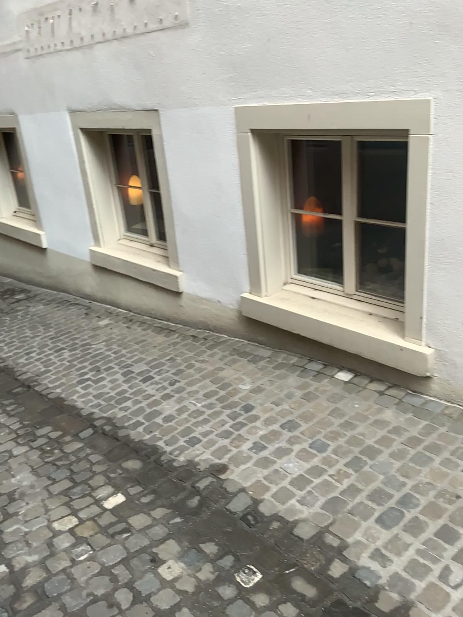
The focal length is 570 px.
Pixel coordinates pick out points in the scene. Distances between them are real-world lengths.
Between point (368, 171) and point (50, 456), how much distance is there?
242 cm

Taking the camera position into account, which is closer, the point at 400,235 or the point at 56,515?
the point at 56,515

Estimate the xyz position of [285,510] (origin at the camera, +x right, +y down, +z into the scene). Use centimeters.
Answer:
(22, 81, 231)

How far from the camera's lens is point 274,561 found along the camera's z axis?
208 cm

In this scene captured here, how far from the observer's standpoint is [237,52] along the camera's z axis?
3.18m

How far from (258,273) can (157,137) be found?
133cm

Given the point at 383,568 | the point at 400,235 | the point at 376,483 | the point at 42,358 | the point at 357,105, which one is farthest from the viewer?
the point at 42,358

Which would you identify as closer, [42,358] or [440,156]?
[440,156]

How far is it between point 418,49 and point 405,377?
1.63 metres

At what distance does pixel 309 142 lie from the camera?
359cm

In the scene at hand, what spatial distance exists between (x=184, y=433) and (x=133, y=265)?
230cm

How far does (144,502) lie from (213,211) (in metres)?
2.05

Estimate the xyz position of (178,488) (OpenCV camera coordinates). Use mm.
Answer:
(-230, 789, 2512)

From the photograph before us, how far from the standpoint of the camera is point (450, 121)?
236 cm

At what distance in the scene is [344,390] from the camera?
3084 mm

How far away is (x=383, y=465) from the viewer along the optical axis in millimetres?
2472

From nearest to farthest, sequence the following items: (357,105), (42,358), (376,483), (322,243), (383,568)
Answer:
(383,568) → (376,483) → (357,105) → (322,243) → (42,358)

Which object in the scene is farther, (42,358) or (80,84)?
(80,84)

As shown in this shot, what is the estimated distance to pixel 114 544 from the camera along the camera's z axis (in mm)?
2217

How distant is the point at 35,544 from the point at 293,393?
1493mm

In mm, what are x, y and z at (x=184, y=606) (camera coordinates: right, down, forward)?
(-158, 993, 1926)

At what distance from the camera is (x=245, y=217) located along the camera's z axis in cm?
356

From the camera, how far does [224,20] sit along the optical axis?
318 centimetres
